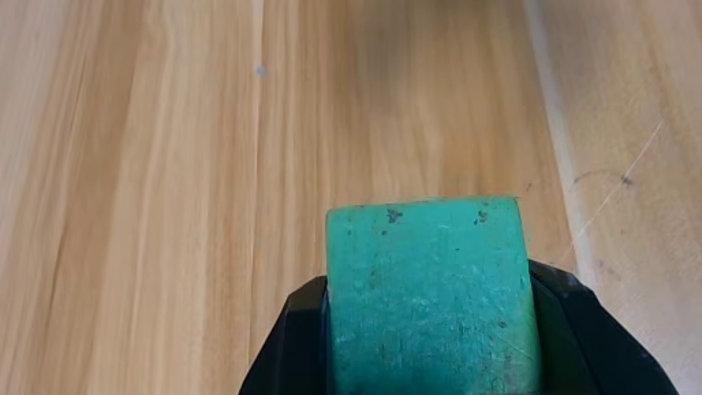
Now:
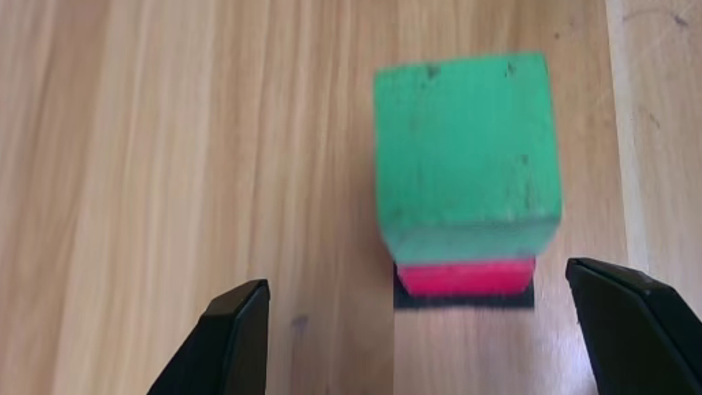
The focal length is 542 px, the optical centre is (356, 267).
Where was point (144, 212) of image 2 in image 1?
[148, 385]
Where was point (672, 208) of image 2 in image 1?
hidden
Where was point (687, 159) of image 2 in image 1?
[649, 310]
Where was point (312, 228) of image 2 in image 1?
hidden
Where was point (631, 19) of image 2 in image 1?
[582, 180]
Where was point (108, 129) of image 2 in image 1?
[114, 304]
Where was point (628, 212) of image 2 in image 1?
hidden
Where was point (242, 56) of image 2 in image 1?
[233, 231]
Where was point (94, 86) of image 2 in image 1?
[101, 264]
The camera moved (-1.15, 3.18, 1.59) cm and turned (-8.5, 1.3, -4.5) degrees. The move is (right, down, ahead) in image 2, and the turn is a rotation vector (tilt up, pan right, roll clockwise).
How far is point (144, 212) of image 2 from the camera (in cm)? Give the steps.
In image 1: (148, 385)
Lens distortion: small
Corrected for the turn = (148, 385) rotated by (8.5, -1.3, 4.5) degrees = (132, 287)
Shift in y = 287 - 212 = 75 px
Pixels from centre = 287 - 267 = 20 px
Depth = (focal length · move down - pixels from centre · move ahead) / shift = (542 · 3.18 - 20 · 1.59) / 75 = (1723.56 - 31.8) / 75 = 1691.76 / 75 = 22.6 cm
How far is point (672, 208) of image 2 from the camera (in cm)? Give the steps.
In image 1: hidden, so can't triangulate
Depth ≈ 18.5 cm
